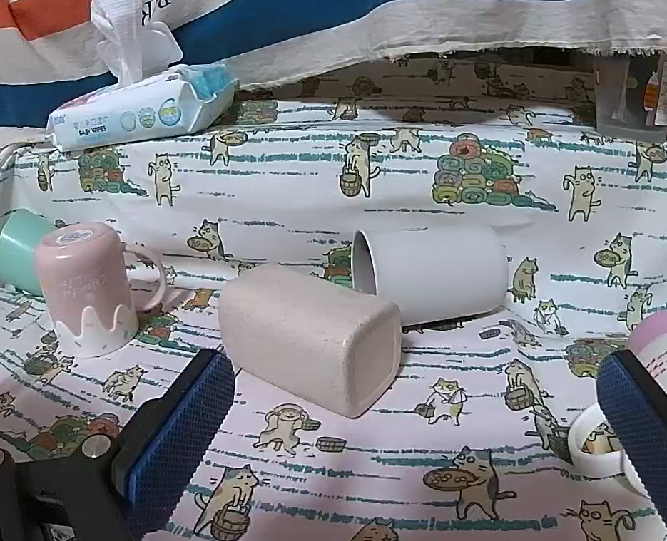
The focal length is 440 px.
In camera coordinates, the spot at x=127, y=32 has a depth of 37.3 cm.
In camera coordinates, the spot at x=625, y=495 has a depth of 16.3 cm.
In camera coordinates, the spot at x=541, y=187 has a depth of 33.9 cm.
